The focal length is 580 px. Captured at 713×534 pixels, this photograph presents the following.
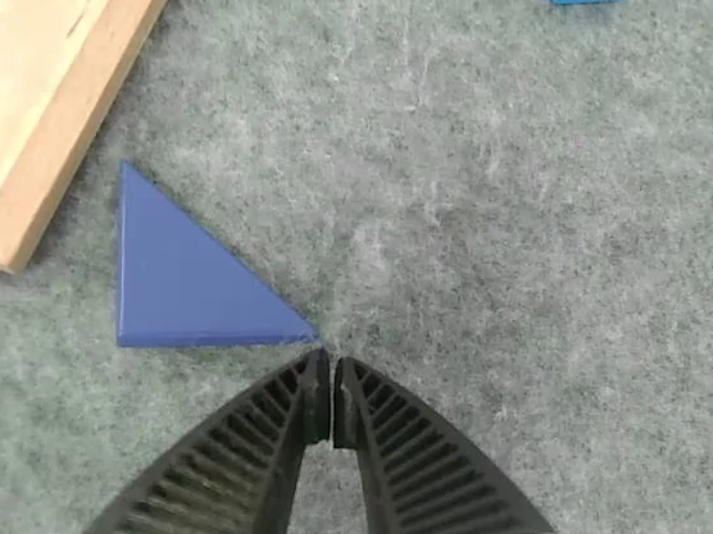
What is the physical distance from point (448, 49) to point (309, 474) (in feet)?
0.474

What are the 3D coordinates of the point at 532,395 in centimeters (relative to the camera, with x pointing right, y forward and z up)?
(5.3, 17.6, -3.9)

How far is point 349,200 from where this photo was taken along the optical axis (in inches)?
6.90

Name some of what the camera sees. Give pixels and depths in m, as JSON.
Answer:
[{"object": "dark blue triangle", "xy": [177, 281], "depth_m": 0.145}]

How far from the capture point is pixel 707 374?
0.194 m

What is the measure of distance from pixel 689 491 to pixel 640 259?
0.247 feet

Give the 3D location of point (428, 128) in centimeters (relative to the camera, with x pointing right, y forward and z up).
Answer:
(2.4, 19.0, 4.5)

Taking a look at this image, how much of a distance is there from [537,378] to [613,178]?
7.9 cm

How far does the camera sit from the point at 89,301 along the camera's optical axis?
0.147 meters

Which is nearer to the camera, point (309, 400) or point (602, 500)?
point (309, 400)

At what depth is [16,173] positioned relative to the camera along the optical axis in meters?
0.143

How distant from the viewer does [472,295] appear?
0.587ft

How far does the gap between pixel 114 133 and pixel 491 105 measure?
0.394 feet

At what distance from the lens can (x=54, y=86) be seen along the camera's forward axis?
15.5 cm

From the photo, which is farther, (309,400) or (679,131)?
(679,131)

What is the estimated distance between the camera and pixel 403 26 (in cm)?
19.8

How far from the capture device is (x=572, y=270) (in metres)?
0.191

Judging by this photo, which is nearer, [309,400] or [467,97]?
[309,400]
